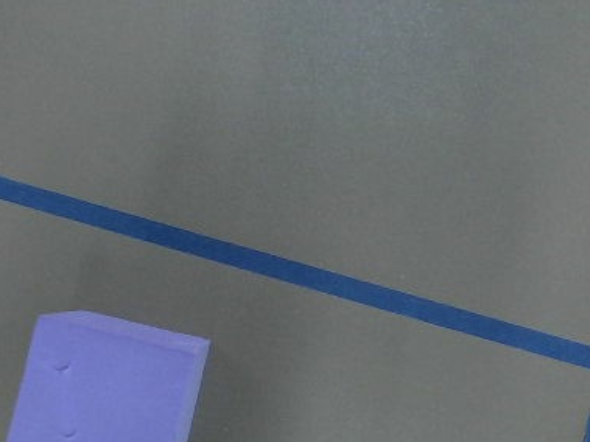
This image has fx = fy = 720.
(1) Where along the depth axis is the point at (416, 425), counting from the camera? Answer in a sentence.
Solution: In this image, the depth of the point at (416, 425) is roughly 320 mm.
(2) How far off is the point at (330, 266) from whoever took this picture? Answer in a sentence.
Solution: The point at (330, 266) appears at a camera distance of 325 mm.
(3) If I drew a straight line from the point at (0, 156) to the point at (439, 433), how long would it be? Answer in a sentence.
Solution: Measured point to point, the point at (0, 156) and the point at (439, 433) are 235 mm apart.
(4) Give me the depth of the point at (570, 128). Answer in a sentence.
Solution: The photo places the point at (570, 128) at a depth of 335 mm.
